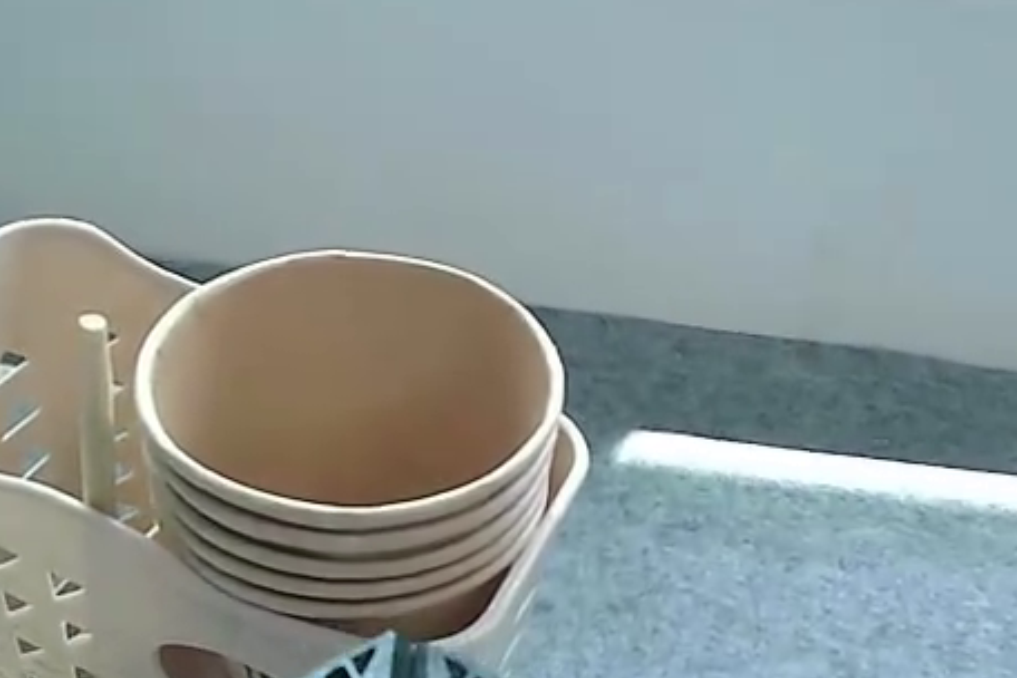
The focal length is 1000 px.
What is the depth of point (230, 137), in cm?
47.7
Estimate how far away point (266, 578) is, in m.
0.16
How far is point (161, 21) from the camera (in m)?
0.44
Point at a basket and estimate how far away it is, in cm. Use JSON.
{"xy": [63, 614], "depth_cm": 20.5}
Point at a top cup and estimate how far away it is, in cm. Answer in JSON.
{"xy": [331, 391], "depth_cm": 21.5}
